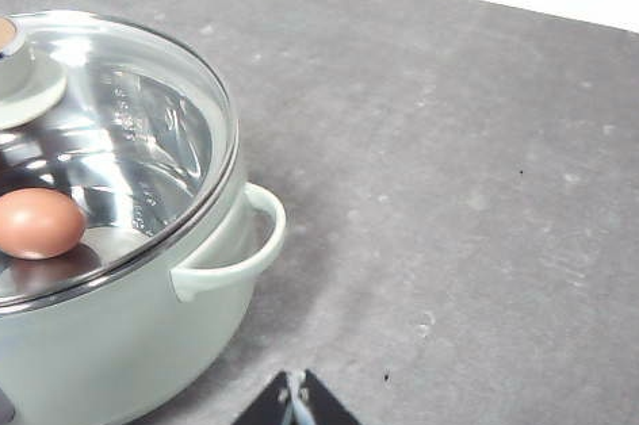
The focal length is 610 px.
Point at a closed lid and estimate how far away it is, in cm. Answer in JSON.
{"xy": [95, 108], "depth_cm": 41.1}
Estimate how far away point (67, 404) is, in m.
0.306
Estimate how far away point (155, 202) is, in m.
0.431
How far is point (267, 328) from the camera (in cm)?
41.3
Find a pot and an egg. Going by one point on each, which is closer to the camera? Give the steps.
Pot: at (95, 337), depth: about 28.3 cm
Egg: at (35, 222), depth: about 36.1 cm
Comparison: 28.3 < 36.1
Answer: pot
